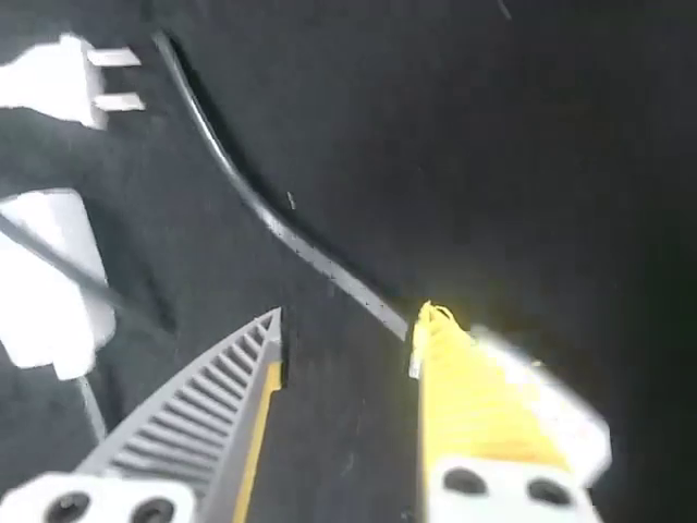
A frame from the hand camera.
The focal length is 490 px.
- Is the point at (332, 461) nearer the camera than the white two-prong plug @ (71, 78), or is it the reverse?
= white two-prong plug @ (71, 78)
- Is the point at (66, 467) nearer the camera than the white outlet socket @ (44, 288), or is it the reverse?
= white outlet socket @ (44, 288)
- What's the straight distance from the white outlet socket @ (44, 288) over to the white two-prong plug @ (71, 78), in inches? Digits only.
= 2.4
